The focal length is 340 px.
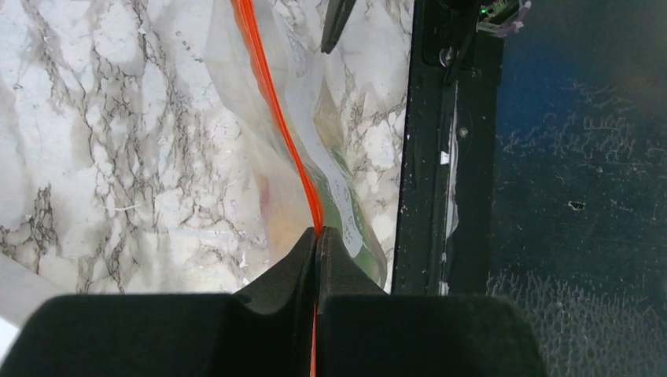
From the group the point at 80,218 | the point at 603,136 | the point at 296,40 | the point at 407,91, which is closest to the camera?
the point at 80,218

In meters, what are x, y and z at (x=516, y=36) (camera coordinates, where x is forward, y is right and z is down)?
(0.459, 0.244, -0.213)

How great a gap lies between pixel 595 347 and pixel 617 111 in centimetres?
33.7

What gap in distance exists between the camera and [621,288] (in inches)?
18.85

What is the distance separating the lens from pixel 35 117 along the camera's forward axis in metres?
0.343

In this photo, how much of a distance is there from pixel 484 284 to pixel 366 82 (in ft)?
0.973

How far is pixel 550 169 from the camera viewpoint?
18.17 inches

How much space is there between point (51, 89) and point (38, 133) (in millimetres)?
48

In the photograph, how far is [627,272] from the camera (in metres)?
0.482

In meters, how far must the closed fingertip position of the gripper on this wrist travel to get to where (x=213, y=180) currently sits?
0.263

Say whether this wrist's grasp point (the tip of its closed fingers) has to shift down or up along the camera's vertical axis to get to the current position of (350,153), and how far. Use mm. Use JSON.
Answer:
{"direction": "up", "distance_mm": 66}

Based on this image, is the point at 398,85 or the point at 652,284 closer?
the point at 398,85

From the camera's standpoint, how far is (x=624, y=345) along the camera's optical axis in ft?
1.561

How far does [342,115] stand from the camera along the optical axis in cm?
40.9

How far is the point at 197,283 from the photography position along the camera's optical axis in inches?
14.47

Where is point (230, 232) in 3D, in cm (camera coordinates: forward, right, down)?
(37.7, -11.7, 4.4)

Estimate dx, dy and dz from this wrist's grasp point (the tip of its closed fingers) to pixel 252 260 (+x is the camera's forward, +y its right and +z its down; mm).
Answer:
(231, -86, 57)

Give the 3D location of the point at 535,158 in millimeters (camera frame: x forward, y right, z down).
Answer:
(457, 268, -47)

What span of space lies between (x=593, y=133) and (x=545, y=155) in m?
0.089

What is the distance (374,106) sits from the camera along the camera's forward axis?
41.8cm

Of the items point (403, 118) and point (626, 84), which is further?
point (626, 84)

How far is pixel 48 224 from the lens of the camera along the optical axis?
341 millimetres

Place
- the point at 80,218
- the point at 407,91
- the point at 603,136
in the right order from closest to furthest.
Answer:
the point at 80,218 → the point at 407,91 → the point at 603,136

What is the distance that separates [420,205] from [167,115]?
31.0 centimetres

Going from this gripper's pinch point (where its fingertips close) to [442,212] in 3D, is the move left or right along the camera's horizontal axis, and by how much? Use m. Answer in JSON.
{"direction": "right", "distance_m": 0.140}

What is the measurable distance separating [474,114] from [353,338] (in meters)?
0.462
